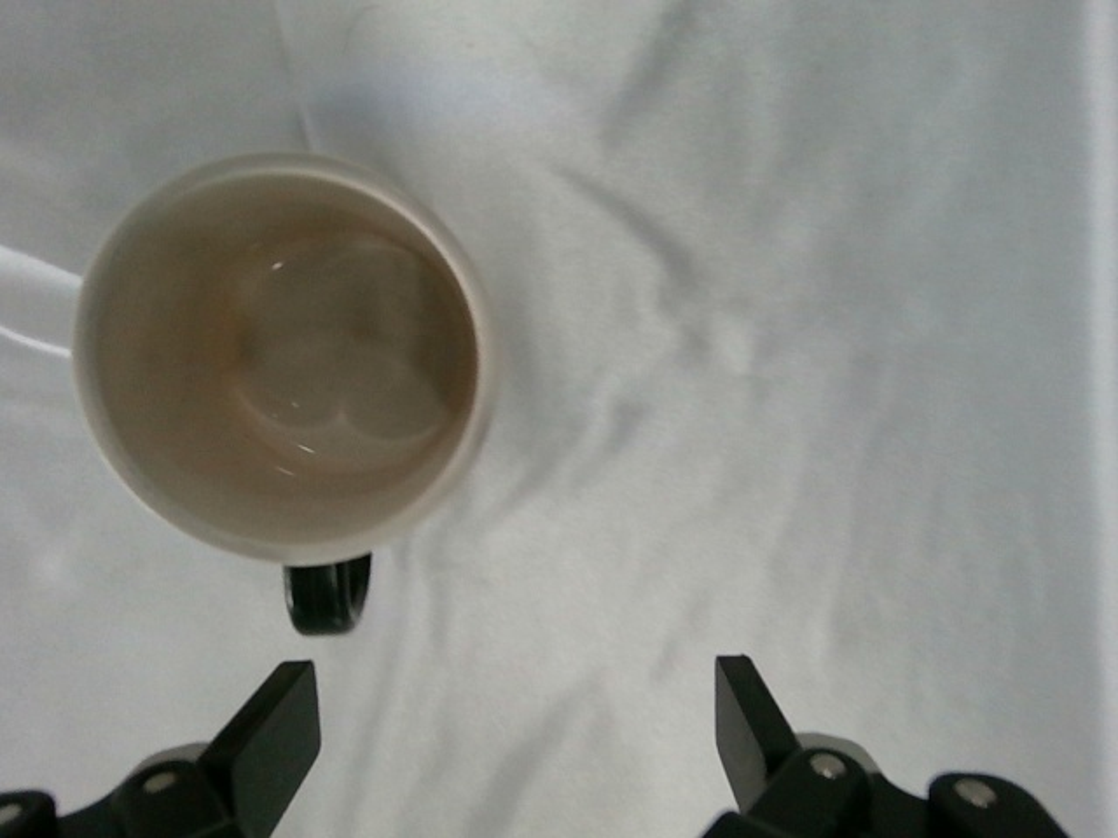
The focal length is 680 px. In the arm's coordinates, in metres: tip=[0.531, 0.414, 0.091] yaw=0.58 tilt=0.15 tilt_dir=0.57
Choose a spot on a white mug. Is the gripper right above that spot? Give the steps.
White mug: pixel (280, 357)
Spot straight below the gripper: (495, 551)
Offset right in the picture ≈ -0.073 m
Offset up in the picture ≈ 0.074 m
Picture right, in the arm's axes = (cos(yaw), sin(yaw)) = (cos(0.58), sin(0.58)) = (0.836, 0.548)
Picture up, in the arm's axes = (-sin(yaw), cos(yaw)) = (-0.548, 0.836)
Move = offset right · picture right + offset up · picture up = -0.073 · (0.836, 0.548) + 0.074 · (-0.548, 0.836) = (-0.102, 0.022) m
Goal = tip + move = (0.531, 0.414) + (-0.102, 0.022) = (0.429, 0.436) m
Length of the move = √((-0.102)² + 0.022²) = 0.104 m
Lined up (within 0.02 m)? 0.104 ≥ 0.02, so no
